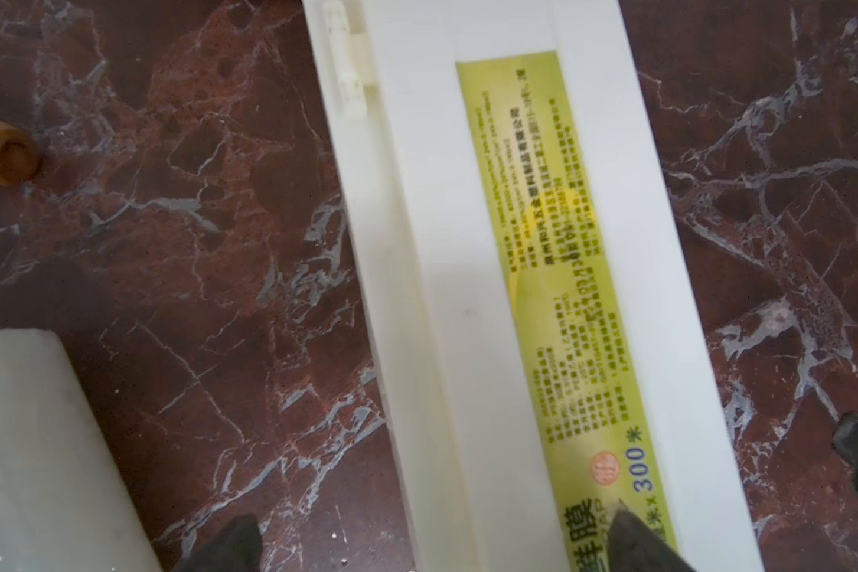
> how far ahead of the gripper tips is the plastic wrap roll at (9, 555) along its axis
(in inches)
0.3
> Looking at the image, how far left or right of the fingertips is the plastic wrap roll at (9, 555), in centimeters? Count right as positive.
-11.6
